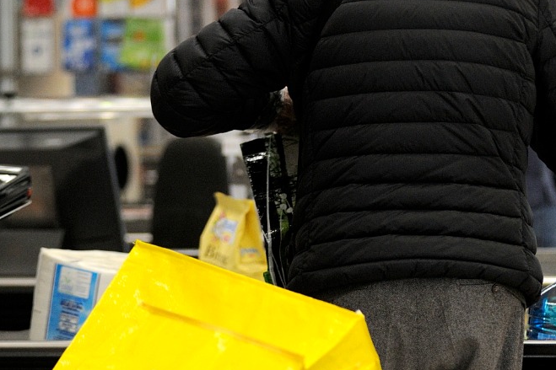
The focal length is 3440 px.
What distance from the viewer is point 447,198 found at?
5147 millimetres

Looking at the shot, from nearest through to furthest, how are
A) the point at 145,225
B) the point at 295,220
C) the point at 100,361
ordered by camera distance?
the point at 100,361
the point at 295,220
the point at 145,225

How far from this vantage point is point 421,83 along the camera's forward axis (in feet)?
17.0

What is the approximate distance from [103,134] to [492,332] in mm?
3455

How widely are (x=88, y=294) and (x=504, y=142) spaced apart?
3.90 ft

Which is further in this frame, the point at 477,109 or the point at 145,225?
the point at 145,225

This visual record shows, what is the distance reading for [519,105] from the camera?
209 inches

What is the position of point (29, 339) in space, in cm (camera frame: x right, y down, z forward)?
(-47, 29, 651)

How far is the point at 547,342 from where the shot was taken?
5.79m

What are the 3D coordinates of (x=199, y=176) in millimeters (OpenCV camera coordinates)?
(-221, -24, 9736)

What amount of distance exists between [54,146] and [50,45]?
5.13m

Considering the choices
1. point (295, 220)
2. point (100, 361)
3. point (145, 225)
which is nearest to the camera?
point (100, 361)

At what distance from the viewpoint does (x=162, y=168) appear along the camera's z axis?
9810 millimetres

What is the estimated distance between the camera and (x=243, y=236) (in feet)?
21.0

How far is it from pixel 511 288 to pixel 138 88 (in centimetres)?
754

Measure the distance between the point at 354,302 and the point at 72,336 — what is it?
118 centimetres

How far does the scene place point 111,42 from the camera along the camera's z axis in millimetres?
12937

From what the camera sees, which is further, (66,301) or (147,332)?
(66,301)

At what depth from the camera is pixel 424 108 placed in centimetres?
518

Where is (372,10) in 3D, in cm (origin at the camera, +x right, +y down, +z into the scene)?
(14, -27, 524)

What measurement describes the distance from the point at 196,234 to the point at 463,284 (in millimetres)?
4502

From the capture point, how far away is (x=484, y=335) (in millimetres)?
5166
